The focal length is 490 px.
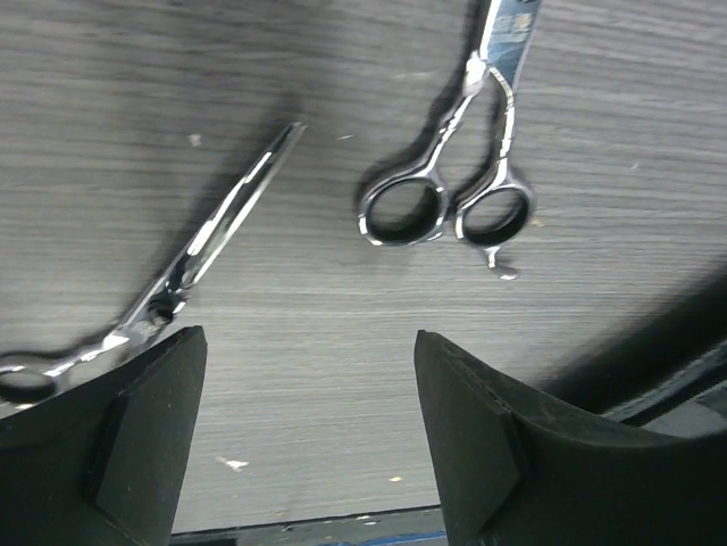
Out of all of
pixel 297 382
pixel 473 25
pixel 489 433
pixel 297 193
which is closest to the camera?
pixel 489 433

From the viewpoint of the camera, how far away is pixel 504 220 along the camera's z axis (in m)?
0.159

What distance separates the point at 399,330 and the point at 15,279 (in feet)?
0.426

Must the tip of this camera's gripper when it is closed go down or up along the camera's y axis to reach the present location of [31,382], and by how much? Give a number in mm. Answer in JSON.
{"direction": "down", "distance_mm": 20}

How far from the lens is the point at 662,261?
0.198 m

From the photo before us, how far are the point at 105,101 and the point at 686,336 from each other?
268mm

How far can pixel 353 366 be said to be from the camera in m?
0.204

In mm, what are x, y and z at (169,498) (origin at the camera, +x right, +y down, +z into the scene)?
(-45, 52, 109)

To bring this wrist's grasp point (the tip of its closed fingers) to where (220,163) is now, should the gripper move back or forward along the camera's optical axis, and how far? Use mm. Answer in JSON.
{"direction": "back", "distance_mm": 28}

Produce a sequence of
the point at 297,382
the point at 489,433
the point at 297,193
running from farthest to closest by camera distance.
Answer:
the point at 297,382, the point at 297,193, the point at 489,433

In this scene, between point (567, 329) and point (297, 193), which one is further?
point (567, 329)

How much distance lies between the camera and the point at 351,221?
14.5 centimetres

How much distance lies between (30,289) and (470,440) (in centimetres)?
12.6

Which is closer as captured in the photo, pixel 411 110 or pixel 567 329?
pixel 411 110

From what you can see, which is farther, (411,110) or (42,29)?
(411,110)

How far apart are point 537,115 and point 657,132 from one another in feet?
0.135

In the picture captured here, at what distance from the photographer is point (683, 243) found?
193 mm

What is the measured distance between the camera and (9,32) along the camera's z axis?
0.088m

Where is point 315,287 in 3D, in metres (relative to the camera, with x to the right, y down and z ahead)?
(-0.016, 0.005, 0.162)

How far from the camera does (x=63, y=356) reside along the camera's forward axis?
158 mm

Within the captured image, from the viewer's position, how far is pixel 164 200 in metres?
0.123

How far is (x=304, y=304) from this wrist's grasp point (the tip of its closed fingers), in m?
0.021

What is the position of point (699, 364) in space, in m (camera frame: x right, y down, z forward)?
(0.138, 0.038, 0.216)

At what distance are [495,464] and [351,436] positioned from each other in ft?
0.585

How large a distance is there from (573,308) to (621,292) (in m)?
0.020

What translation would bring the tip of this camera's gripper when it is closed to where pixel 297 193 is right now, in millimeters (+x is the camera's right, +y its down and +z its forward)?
(-1, -40, -16)

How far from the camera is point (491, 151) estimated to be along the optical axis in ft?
0.454
